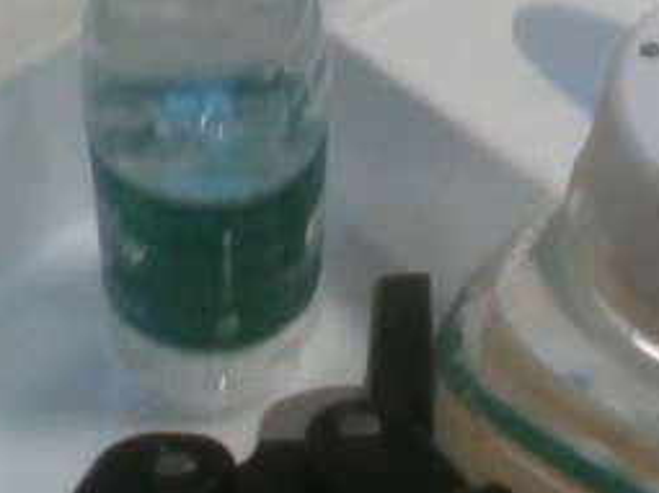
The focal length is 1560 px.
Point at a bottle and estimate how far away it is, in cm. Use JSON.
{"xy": [205, 60], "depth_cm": 34.7}
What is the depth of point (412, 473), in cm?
12.7
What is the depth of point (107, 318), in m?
0.432
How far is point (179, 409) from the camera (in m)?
0.434
